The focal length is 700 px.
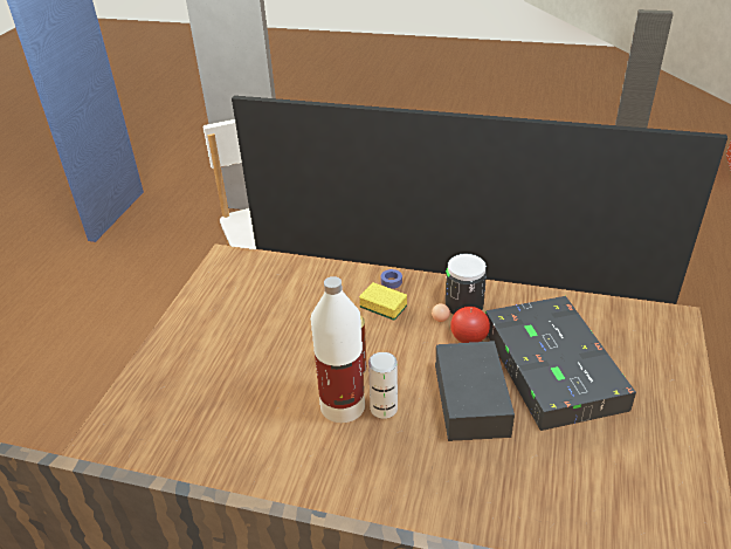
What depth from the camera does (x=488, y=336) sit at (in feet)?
5.011

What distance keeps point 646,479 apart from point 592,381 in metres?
0.200

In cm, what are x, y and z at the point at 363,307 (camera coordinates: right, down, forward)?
(-0.5, 7.5, 161.2)

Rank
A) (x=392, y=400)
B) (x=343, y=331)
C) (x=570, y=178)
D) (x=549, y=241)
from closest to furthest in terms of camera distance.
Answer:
(x=343, y=331)
(x=392, y=400)
(x=570, y=178)
(x=549, y=241)

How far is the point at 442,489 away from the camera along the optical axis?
4.027 ft

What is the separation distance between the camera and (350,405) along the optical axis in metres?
1.329

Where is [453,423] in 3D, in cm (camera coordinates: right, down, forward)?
(15.9, 27.0, 127.8)

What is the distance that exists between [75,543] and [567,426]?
2.884ft

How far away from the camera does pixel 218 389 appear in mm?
1434

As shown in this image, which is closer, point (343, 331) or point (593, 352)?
point (343, 331)

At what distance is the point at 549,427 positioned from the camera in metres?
1.321

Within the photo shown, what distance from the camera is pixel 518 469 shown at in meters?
1.255

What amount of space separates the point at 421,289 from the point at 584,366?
43.8 cm

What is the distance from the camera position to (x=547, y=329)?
1460mm

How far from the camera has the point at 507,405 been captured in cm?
128.8

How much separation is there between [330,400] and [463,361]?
0.274m

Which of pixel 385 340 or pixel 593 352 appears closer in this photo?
pixel 593 352

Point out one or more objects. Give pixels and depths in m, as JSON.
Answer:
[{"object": "box", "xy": [558, 363], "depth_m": 1.383}, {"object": "jar", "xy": [466, 282], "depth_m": 1.516}, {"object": "bottle", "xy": [338, 354], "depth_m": 1.241}]
